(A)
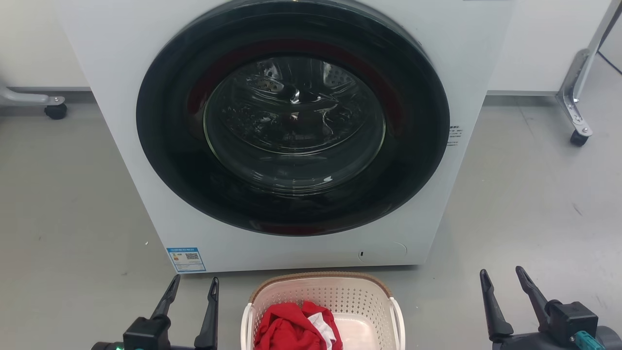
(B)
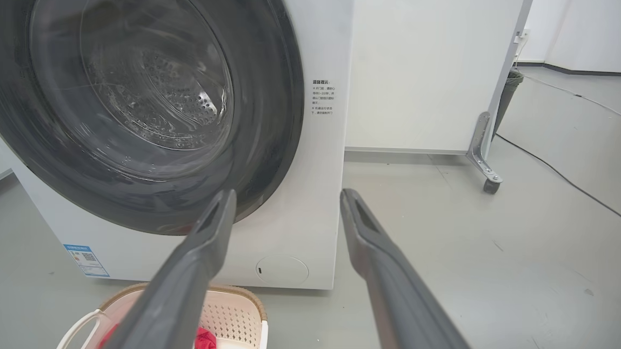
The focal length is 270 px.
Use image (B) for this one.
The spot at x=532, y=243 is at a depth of 28.9 inches.
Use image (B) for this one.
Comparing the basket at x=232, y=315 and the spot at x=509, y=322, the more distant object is the spot at x=509, y=322.
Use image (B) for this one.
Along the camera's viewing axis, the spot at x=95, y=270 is 21.6 inches out.
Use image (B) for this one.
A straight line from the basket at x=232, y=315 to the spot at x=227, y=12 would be 18.4 inches long.
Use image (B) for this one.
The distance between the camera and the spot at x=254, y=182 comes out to 15.8 inches.
